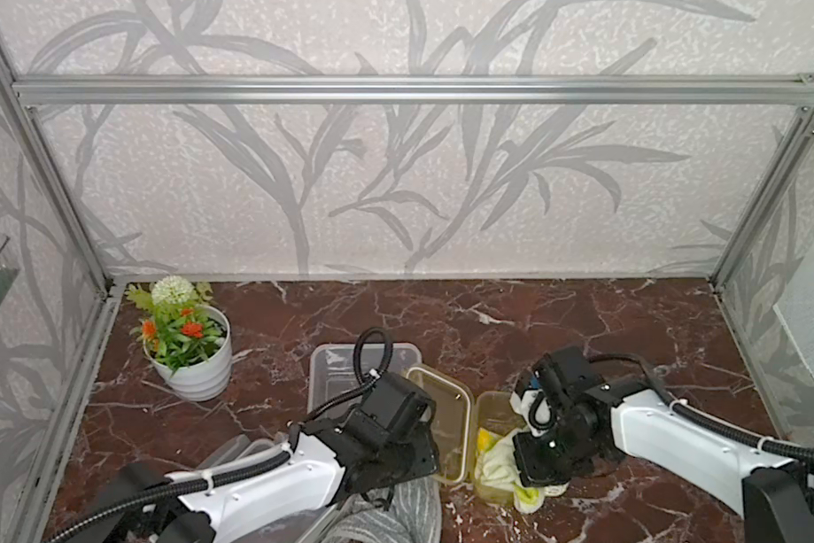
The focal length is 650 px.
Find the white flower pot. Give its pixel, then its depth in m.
(208, 378), 1.014 m
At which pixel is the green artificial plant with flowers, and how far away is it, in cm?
(179, 323), 94.5 cm
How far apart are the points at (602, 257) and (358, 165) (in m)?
0.510
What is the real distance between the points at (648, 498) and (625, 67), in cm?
63.3
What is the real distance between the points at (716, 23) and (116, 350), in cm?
106.3
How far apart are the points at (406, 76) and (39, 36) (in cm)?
52.0
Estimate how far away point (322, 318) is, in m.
1.183
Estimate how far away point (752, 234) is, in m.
1.154
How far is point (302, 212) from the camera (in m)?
1.160
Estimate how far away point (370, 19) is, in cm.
90.2
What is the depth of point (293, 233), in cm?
119.6
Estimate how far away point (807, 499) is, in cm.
52.7
